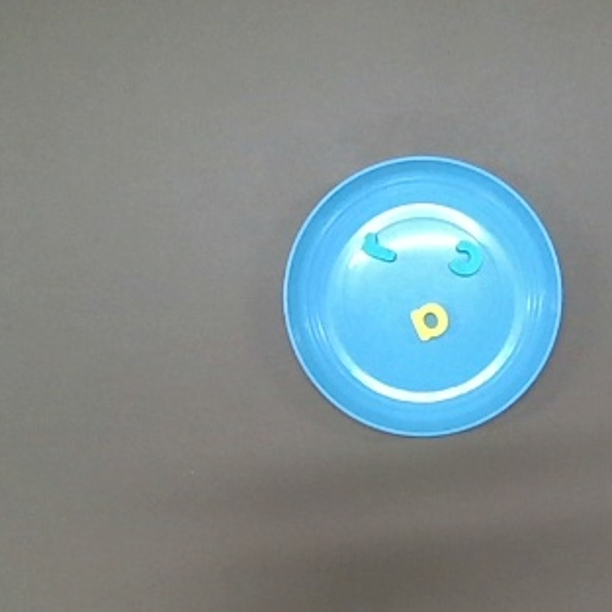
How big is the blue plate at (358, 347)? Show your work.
True size ≈ 20.1 cm
Edges: (282, 297), (564, 297)
Apparent size = 564 - 282 = 282 px
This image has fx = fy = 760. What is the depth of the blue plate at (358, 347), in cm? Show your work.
Depth = focal length * true size / apparent size = 760 * 20.1 / 282 = 54.2 cm
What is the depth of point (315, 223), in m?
0.536
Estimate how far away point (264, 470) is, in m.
0.579
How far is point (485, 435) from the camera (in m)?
0.576
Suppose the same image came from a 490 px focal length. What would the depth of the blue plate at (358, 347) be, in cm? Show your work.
Depth = focal length * true size / apparent size = 490 * 20.1 / 282 = 34.9 cm
